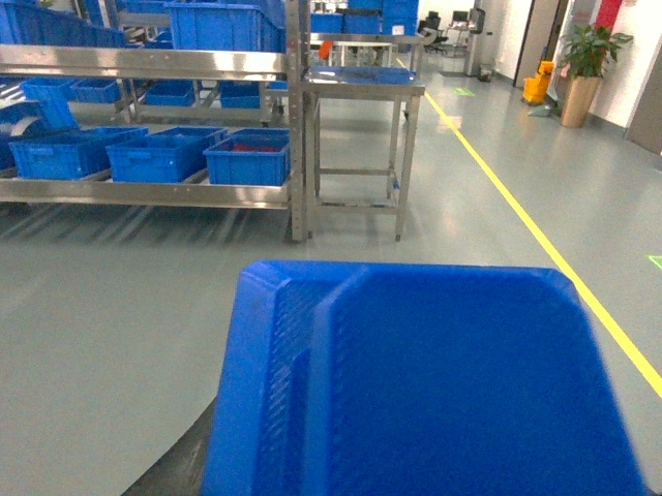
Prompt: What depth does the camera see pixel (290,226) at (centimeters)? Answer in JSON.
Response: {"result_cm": 236.6}

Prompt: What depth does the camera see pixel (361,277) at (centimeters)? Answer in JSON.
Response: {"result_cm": 6.7}

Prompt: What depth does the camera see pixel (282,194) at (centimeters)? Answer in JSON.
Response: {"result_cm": 189.4}

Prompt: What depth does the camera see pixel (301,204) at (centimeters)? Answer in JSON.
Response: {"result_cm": 205.9}

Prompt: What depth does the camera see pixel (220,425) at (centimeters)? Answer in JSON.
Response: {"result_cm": 7.3}

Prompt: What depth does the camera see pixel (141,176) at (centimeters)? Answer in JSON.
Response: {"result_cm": 190.7}

